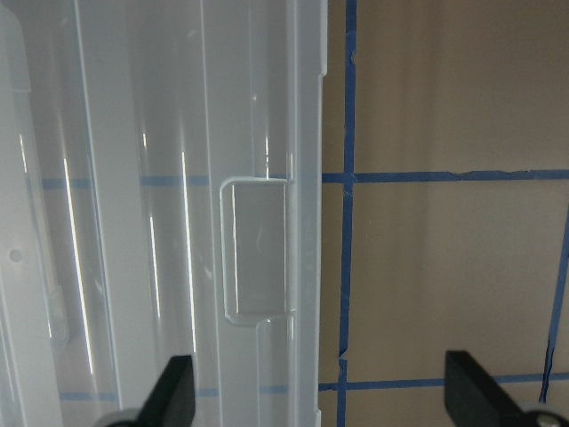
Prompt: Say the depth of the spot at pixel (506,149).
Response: 16.4 inches

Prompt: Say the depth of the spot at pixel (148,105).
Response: 15.3 inches

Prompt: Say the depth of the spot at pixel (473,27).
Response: 15.2 inches

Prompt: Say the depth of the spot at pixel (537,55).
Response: 15.6 inches

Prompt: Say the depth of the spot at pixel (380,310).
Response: 17.8 inches

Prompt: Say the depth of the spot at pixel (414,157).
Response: 16.3 inches

